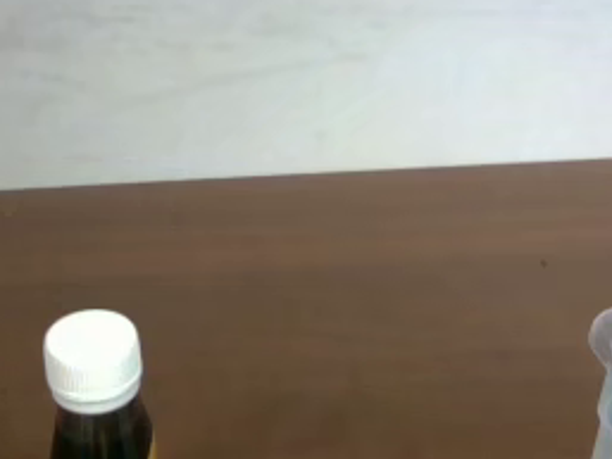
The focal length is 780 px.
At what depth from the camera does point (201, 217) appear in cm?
56.2

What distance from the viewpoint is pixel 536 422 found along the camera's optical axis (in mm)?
384

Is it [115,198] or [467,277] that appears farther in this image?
[115,198]

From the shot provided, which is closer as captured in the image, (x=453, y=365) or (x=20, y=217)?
(x=453, y=365)

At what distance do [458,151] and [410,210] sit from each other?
101 mm

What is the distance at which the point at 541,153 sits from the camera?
681 mm

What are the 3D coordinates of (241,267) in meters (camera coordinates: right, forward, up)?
(-0.043, 0.501, -0.025)

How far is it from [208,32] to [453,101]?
20.3 cm

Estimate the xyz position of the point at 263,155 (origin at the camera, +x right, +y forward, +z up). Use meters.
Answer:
(-0.036, 0.627, 0.058)

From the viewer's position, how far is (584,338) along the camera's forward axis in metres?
0.45

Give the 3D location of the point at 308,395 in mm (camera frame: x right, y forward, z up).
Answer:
(0, 388, -84)

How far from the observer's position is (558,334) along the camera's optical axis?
45.4 centimetres

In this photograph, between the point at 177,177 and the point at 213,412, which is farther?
the point at 177,177

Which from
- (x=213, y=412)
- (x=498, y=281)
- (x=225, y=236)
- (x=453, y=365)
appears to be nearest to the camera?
(x=213, y=412)

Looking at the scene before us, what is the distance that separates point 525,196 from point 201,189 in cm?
24.5

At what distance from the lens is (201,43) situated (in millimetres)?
577

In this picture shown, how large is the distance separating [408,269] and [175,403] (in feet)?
0.64

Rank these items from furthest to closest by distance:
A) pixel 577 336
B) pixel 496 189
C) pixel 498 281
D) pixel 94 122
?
1. pixel 496 189
2. pixel 94 122
3. pixel 498 281
4. pixel 577 336

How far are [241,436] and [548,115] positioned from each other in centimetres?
42.3

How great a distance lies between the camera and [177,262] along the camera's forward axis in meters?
0.50

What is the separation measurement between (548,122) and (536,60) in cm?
5.4

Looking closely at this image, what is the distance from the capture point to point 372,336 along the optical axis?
44.0cm

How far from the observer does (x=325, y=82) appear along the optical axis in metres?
0.61
